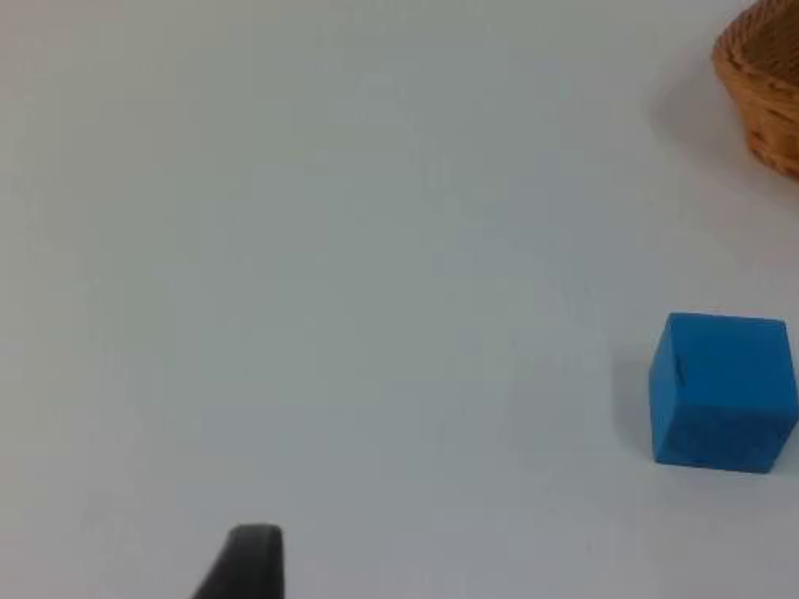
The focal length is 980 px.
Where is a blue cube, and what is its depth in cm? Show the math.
Location: (721, 376)
Edge pixels: (718, 469), (730, 316)
Size in the image = √((730 - 718)² + (469 - 316)²) = 153 px
Real size ≈ 6.7 cm
Depth = focal length × real size / size in the image = 980 × 6.7 / 153 = 42.9 cm
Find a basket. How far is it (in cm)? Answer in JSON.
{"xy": [763, 56], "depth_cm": 54.8}
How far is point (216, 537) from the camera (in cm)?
43.4
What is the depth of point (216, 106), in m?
0.630
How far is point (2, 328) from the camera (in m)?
0.521
